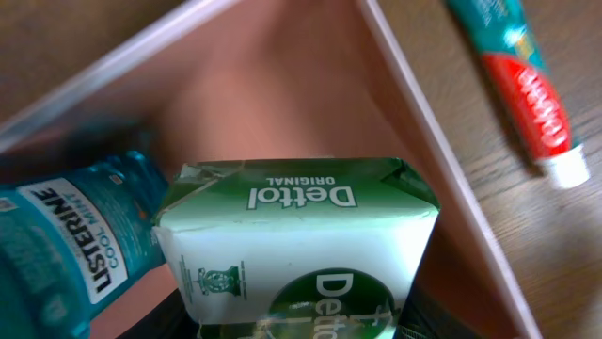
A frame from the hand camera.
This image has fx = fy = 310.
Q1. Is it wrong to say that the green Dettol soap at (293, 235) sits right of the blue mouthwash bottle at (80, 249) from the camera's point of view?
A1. No.

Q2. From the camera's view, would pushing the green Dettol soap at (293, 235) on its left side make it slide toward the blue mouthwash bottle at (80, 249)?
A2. No.

